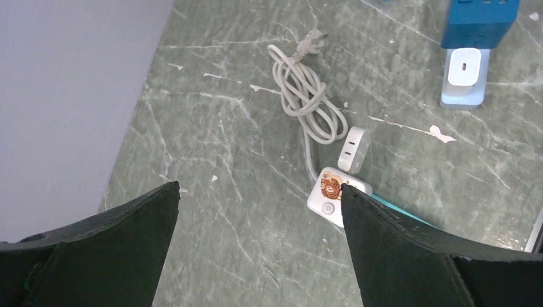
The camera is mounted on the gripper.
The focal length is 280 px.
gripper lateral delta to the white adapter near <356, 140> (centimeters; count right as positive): +10.5
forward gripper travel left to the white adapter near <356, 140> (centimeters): 13.7
